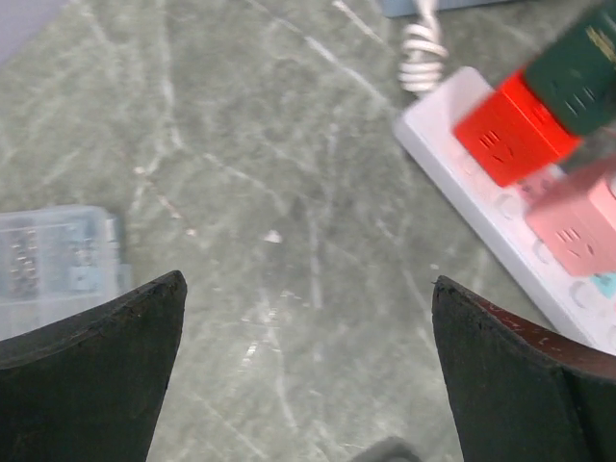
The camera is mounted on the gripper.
further back: point (x=29, y=382) or point (x=434, y=386):
point (x=434, y=386)
closer: point (x=570, y=290) or point (x=40, y=80):
point (x=570, y=290)
point (x=118, y=164) depth from viewpoint:
356 millimeters
point (x=271, y=371) camera distance:
344 millimeters
